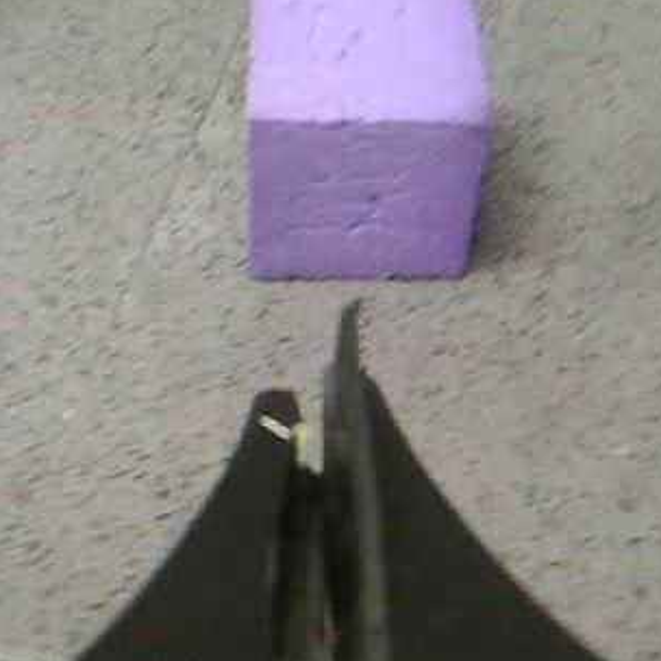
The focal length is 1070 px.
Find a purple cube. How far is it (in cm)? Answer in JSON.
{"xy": [366, 59], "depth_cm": 26.5}
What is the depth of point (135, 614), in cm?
7.4
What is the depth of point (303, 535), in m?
0.084
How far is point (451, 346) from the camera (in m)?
0.276
